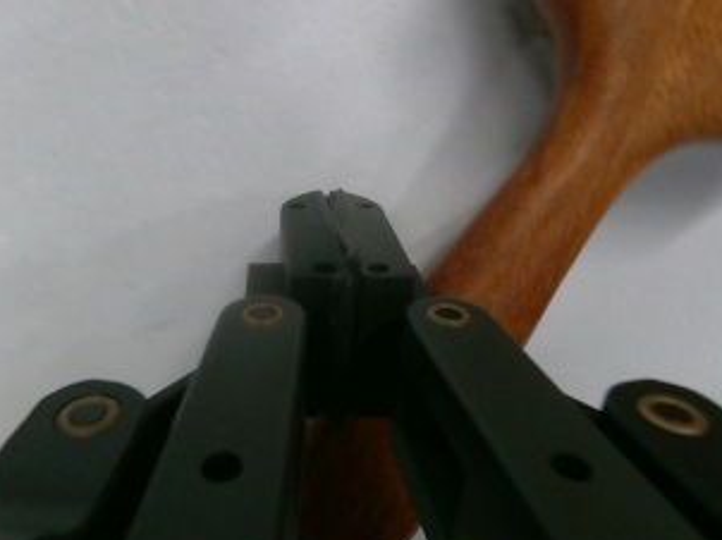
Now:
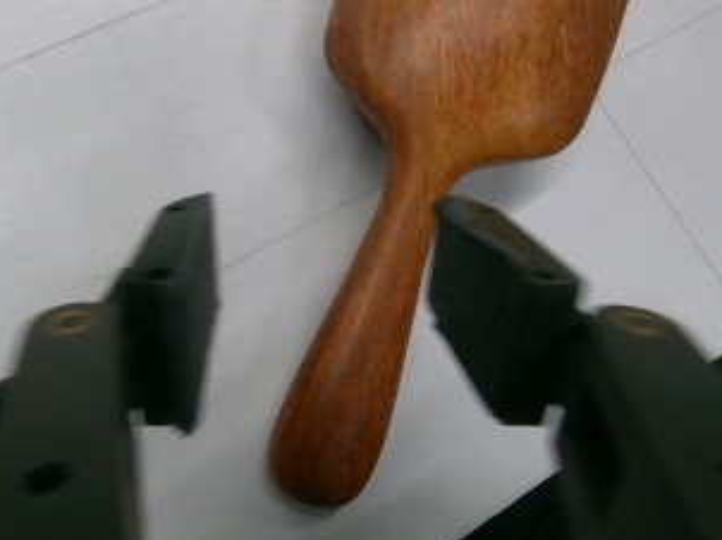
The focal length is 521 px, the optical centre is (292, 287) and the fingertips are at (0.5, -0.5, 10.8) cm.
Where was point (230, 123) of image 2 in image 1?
[325, 68]
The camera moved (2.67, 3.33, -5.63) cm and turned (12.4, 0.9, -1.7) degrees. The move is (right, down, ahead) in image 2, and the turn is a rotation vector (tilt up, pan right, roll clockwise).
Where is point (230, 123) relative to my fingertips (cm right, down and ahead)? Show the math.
In image 1: (325, 68)
Lens distortion: small
Corrected for the turn = (325, 68) rotated by (-12.4, -0.9, 1.7) degrees = (319, 192)
Parallax in x = 319 - 230 = 89 px
Pixels from centre = 319 - 292 = 27 px
Depth = (focal length × move right - pixels from centre × move ahead) / parallax = (521 × 2.67 - 27 × (-5.63)) / 89 = (1391.07 - (-152.01)) / 89 = 1543.08 / 89 = 17.3 cm
Right of the camera = (x - centre x) × depth / focal length = (230 - 292) × 17.3 / 521 = -2.1 cm
Down from the camera = (y - centre y) × depth / focal length = (123 - 287) × 17.3 / 521 = -5.4 cm
From the fingertips = (right, down, depth) - fingertips = (-2.1, -5.4, 17.3) - (0.5, -0.5, 10.8) = (-2.6, -4.9, 6.5) cm
Would the fingertips close on that exact spot? no
